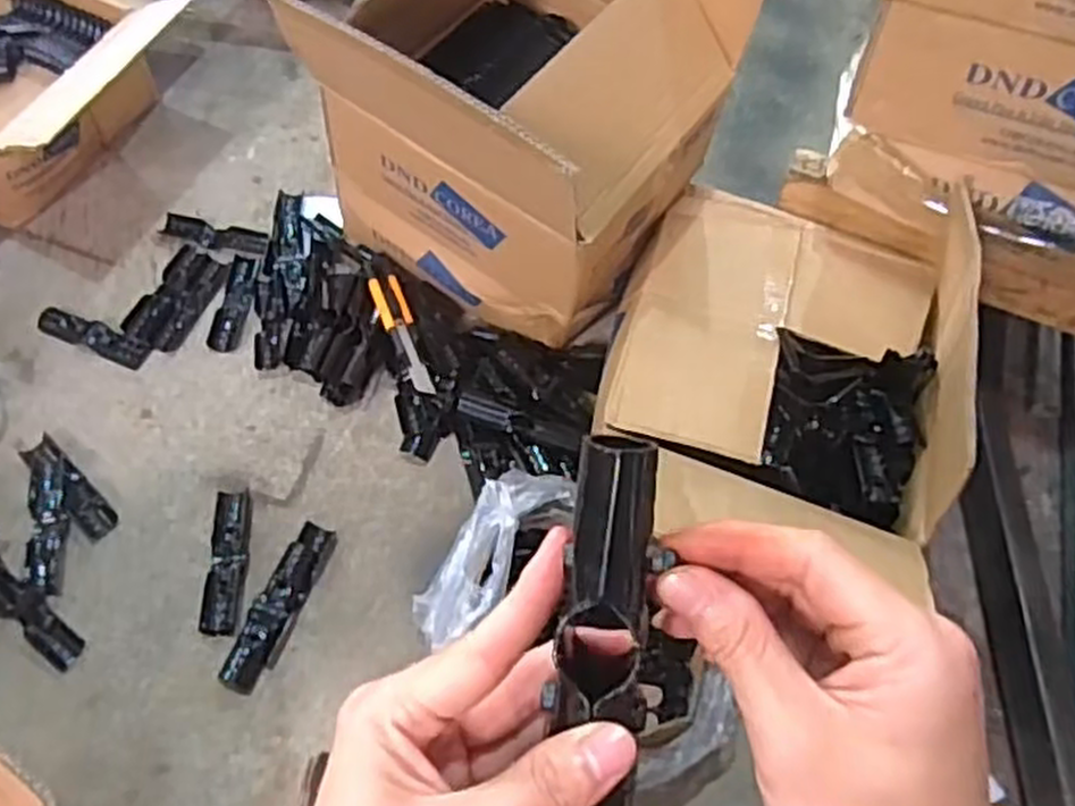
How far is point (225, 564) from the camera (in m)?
0.811
